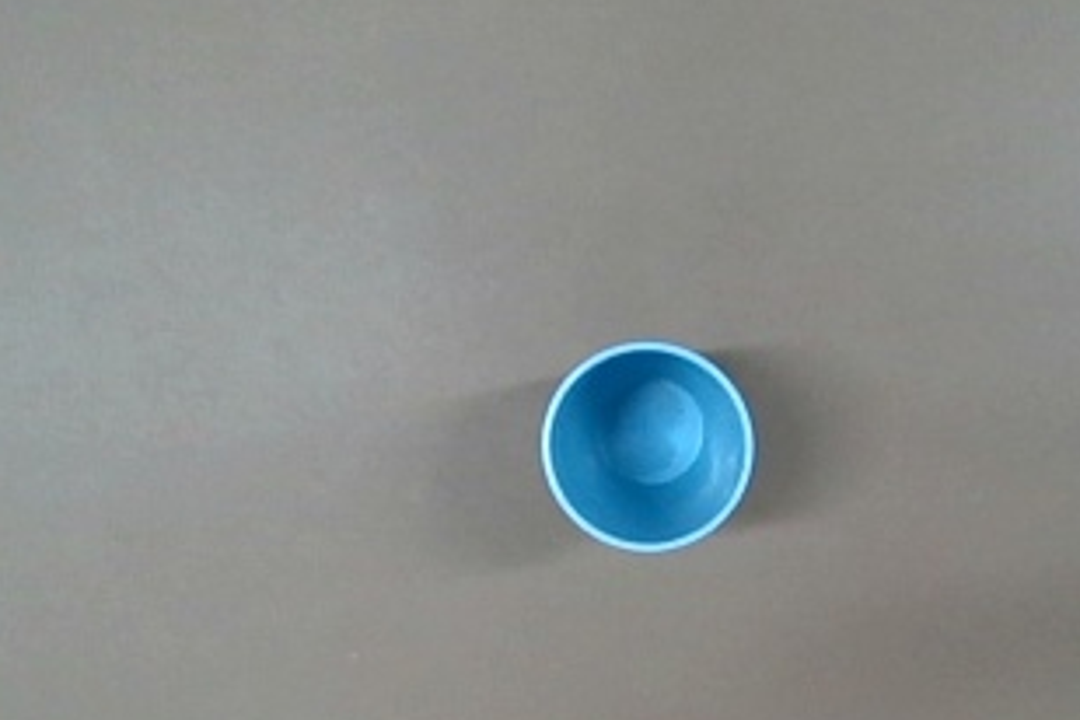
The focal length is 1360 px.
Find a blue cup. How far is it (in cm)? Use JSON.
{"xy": [648, 431], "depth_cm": 60.0}
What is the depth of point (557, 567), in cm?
61.7
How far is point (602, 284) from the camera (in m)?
0.598
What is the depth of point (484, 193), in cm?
59.1
